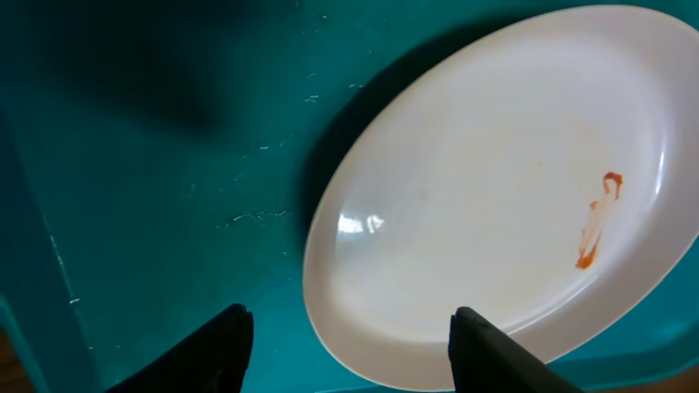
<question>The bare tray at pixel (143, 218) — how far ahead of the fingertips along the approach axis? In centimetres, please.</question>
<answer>Estimated 4.2 cm.</answer>
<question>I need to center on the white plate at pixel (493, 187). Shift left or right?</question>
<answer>I'd say right.</answer>
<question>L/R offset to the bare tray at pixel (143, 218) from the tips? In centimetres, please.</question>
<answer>From here, 7.6 cm to the left.</answer>
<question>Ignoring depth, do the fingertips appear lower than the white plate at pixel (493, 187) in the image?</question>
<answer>Yes.</answer>
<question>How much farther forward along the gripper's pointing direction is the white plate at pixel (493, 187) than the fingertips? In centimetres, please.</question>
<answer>I'd say 6.9 cm.</answer>
